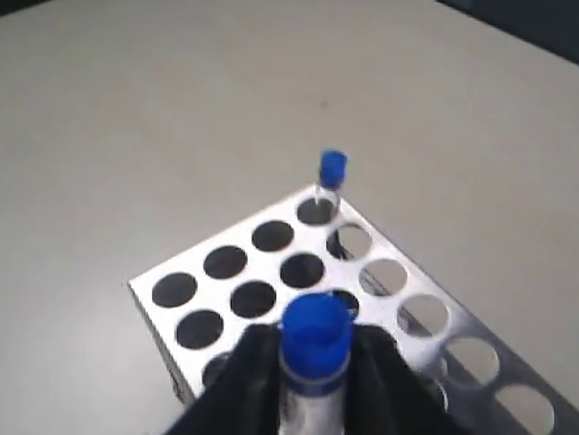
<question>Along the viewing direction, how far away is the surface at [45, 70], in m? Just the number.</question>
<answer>0.659</answer>
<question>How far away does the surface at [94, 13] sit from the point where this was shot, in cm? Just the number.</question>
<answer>74.8</answer>
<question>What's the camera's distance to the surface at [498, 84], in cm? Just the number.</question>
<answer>53.5</answer>
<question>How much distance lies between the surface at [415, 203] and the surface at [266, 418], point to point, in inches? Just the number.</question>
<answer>14.3</answer>
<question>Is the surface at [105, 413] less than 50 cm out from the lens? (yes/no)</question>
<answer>yes</answer>
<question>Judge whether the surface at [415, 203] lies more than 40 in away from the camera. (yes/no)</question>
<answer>no</answer>
